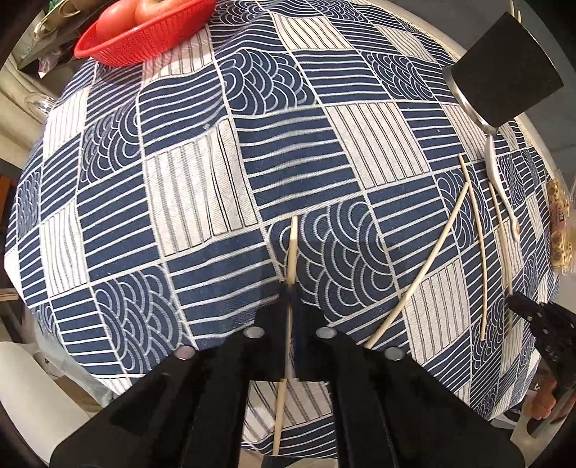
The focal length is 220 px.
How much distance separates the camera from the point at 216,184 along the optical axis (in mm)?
111

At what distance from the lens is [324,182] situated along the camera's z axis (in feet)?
0.386

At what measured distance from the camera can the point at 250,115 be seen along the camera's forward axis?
11.8 cm

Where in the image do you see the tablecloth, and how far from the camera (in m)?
[202,187], 0.110 m

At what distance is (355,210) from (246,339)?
0.087m

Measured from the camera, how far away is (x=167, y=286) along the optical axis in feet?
0.337

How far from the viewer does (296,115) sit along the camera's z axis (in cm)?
12.1

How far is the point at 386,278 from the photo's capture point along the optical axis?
0.116 meters

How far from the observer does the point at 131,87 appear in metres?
0.112

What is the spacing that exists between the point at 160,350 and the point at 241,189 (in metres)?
0.101

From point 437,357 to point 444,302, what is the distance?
0.138 ft

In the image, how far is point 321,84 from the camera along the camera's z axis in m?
0.126

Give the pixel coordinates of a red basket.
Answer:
[143,36]

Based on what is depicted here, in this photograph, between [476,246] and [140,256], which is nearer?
[140,256]

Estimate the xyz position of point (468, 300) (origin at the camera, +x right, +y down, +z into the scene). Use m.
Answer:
(0.137, 0.050, 0.121)

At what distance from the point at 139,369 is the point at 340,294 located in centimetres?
13.0

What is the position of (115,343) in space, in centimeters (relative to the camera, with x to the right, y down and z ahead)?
(-10.8, 6.8, 9.4)

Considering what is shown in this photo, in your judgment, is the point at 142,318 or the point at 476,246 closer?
the point at 142,318
